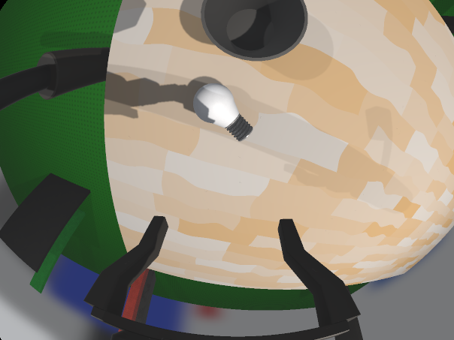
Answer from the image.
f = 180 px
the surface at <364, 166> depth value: 27.6 cm
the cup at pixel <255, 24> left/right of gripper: right
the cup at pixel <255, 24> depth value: 16.1 cm
